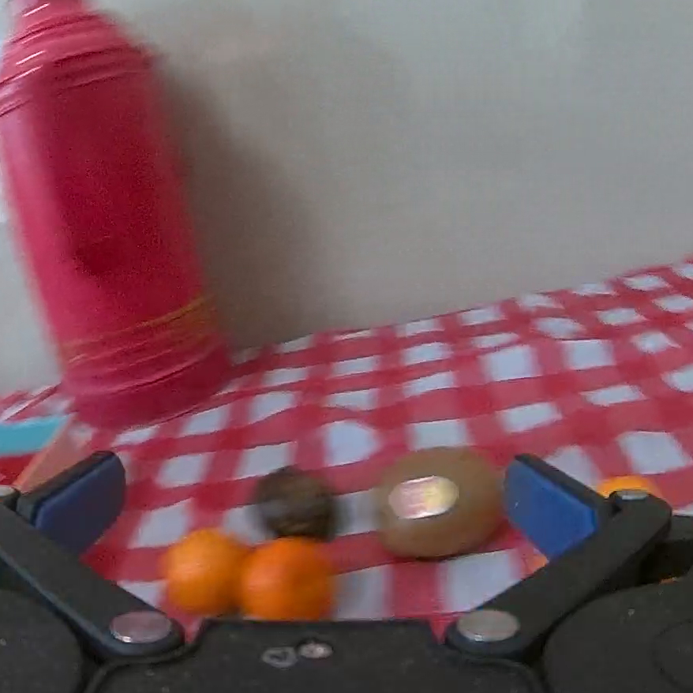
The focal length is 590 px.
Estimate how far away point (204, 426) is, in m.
0.414
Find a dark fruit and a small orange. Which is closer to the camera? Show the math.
Dark fruit: pixel (294, 501), depth ≈ 26.9 cm
Small orange: pixel (290, 576), depth ≈ 20.8 cm
Compare the depths: 20.8 < 26.9
Answer: small orange
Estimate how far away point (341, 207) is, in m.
0.524
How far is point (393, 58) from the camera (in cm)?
47.9
